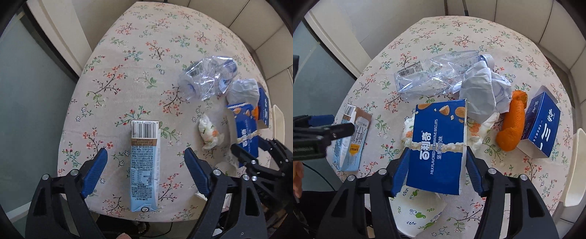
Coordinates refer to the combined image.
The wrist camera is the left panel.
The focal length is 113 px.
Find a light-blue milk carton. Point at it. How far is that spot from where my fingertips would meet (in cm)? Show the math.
Where the fingertips would meet: pixel (146, 150), depth ≈ 13.1 cm
Light-blue milk carton: pixel (144, 165), depth ≈ 12.0 cm
Forward = object depth - fingertip depth = 12.0 - 13.1 = -1.1 cm
Right of the fingertips ≈ -0.1 cm
Down from the fingertips ≈ 1.6 cm
Straight-line distance = √(forward² + right² + down²) = √((-1.1)² + (-0.1)² + 1.6²) = 1.9 cm
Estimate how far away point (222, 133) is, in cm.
17.4
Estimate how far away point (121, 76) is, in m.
0.190
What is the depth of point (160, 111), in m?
0.188
